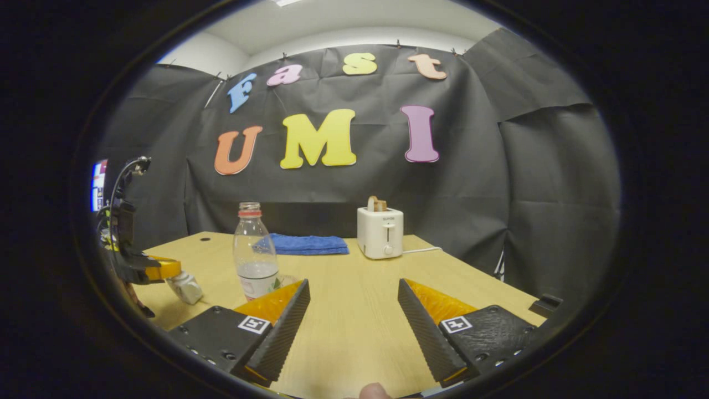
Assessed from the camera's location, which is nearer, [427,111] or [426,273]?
[426,273]

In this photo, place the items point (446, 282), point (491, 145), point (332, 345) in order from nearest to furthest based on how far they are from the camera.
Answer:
1. point (332, 345)
2. point (446, 282)
3. point (491, 145)

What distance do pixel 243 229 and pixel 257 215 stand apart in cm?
2.7

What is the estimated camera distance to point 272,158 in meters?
0.818

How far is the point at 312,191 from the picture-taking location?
2.658 ft

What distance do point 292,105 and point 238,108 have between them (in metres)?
0.430

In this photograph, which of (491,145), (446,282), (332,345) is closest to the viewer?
(332,345)

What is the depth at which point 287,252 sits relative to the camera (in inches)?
23.18

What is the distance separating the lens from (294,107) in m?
0.795

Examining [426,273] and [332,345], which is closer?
[332,345]

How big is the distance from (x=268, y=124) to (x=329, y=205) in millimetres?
631

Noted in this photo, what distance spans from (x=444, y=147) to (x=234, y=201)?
110.7 centimetres

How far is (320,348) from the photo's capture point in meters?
0.181

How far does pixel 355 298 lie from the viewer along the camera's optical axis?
330 millimetres

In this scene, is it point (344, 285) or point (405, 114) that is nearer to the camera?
point (344, 285)

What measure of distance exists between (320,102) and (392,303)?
1020 millimetres

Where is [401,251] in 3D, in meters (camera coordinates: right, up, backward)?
(0.162, -0.129, -0.569)

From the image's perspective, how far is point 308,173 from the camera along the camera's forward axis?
0.807 meters

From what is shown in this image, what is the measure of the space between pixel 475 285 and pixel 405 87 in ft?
3.412

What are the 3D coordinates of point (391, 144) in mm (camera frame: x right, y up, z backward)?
(181, 372, -756)

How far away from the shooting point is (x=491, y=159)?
2.206 feet

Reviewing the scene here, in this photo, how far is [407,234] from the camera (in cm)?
80.1

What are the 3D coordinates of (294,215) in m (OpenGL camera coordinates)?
(-0.264, 0.006, -0.827)
